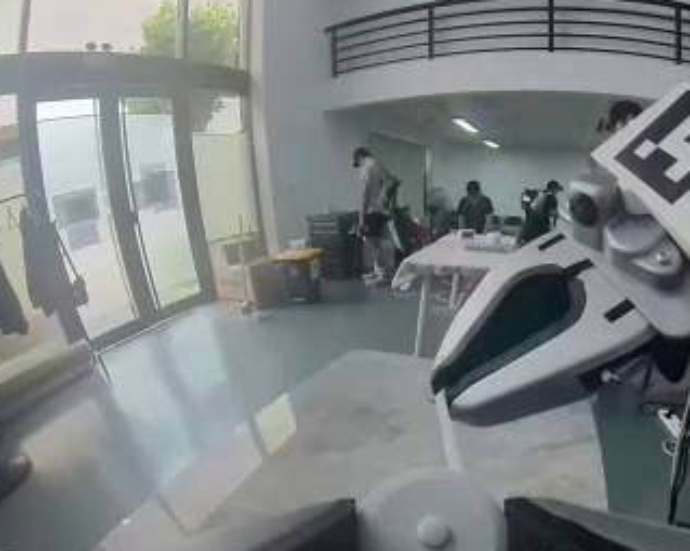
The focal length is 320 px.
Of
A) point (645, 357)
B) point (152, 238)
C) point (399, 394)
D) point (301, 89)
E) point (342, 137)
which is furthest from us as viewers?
point (342, 137)

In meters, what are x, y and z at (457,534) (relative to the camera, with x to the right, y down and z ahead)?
(0.026, 0.067, 0.063)

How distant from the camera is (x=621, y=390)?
4.880 ft

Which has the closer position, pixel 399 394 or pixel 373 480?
pixel 373 480

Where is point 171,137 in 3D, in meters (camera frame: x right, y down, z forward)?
(-1.942, -1.565, 3.582)

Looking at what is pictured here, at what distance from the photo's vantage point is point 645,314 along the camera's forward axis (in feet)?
0.323

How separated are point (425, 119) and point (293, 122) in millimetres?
2557

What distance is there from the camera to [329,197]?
17.941 ft

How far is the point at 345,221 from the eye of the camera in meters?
4.554

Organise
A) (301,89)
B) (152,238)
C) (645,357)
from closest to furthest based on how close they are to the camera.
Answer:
(645,357), (152,238), (301,89)

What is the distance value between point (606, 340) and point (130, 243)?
13.161 ft

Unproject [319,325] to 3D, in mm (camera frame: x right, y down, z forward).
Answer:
(-257, 472, 3166)

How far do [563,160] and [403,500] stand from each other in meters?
6.314

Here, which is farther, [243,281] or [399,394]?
[243,281]

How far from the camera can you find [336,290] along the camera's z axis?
420.2 cm

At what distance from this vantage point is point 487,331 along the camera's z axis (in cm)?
16.3

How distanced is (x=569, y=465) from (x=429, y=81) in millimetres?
4932

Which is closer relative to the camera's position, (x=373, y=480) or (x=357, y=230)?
(x=373, y=480)

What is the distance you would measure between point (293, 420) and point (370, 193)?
3458mm

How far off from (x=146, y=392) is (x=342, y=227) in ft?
10.092

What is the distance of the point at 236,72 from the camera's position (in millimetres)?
4116

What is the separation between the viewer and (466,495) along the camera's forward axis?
0.232ft

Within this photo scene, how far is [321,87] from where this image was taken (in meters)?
5.016
